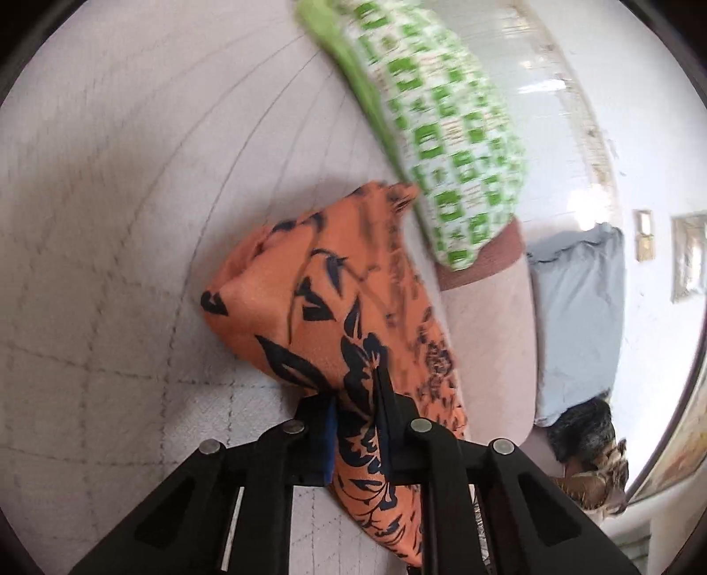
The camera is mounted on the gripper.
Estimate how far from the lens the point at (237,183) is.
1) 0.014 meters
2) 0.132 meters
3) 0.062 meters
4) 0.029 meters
2) 0.132 meters
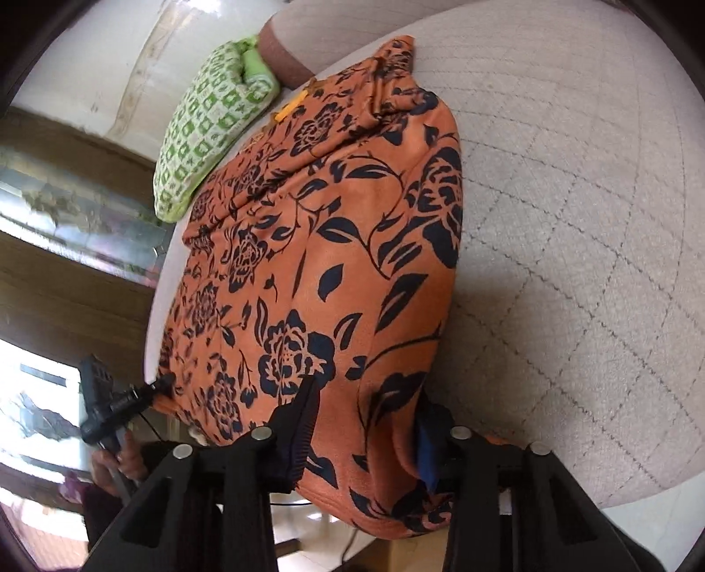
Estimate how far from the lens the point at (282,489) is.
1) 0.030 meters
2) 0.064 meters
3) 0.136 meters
2) 0.064 meters
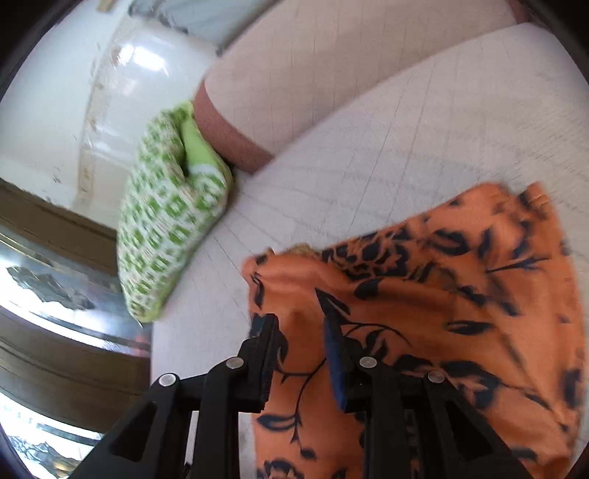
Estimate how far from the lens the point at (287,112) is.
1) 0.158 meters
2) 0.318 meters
2) 0.318 meters
